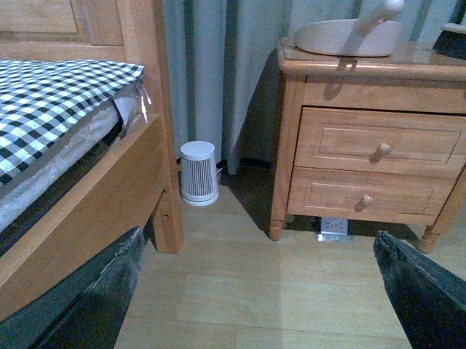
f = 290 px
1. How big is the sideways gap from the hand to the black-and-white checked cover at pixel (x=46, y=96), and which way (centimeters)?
It's 22.1 cm to the left.
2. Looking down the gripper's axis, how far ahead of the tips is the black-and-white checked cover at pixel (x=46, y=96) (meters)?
Approximately 0.251 m.
